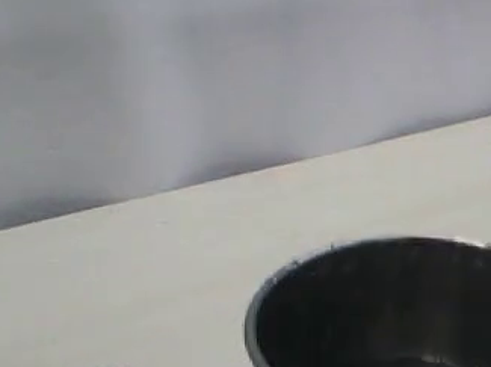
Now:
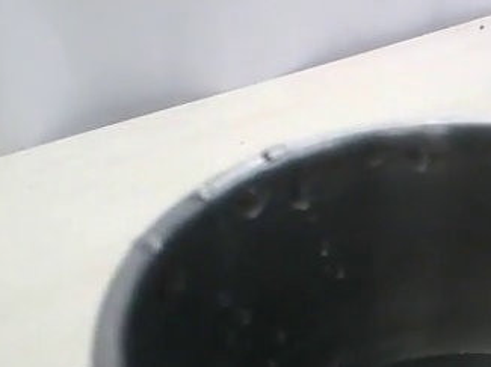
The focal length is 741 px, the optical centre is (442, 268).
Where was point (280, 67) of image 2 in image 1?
[360, 139]
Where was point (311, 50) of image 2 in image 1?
[387, 126]
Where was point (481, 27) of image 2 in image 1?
out of view
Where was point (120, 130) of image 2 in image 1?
[233, 182]
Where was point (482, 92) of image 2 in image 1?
out of view
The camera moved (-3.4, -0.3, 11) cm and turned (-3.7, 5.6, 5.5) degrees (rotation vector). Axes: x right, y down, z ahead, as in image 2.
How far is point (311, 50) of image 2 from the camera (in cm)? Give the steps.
In image 1: (387, 126)
Lens distortion: small
Without the rotation = (387, 126) rotated by (3.7, -5.6, -5.5) degrees = (296, 83)
Shift in y = 83 - 50 = 33 px
Pixels from centre = 83 - 268 = -185 px
Depth = (focal length * move down - pixels from centre * move ahead) / shift = (741 * (-0.3) - (-185) * 11) / 33 = (-222.3 - (-2035)) / 33 = 1812.7 / 33 = 54.9 cm
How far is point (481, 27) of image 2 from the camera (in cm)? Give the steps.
In image 1: out of view, so can't triangulate
Estimated depth: about 65.8 cm
